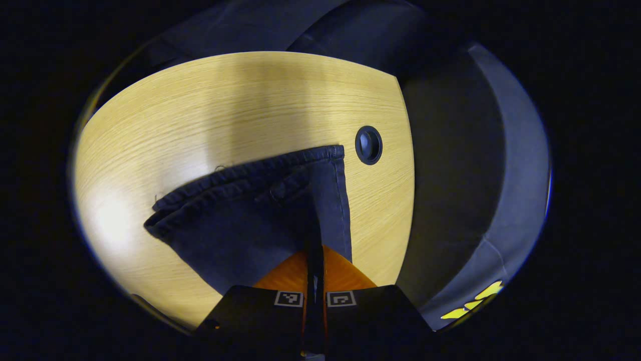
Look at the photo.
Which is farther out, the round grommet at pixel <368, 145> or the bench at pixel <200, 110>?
The round grommet
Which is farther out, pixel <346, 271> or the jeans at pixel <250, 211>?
The jeans at pixel <250, 211>
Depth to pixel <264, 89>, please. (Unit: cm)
Approx. 13.4 cm
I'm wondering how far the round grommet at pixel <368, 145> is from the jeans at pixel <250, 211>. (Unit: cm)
Approx. 19.2 cm
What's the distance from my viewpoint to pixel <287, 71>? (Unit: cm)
Approx. 14.1 cm
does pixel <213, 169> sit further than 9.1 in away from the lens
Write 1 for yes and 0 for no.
0
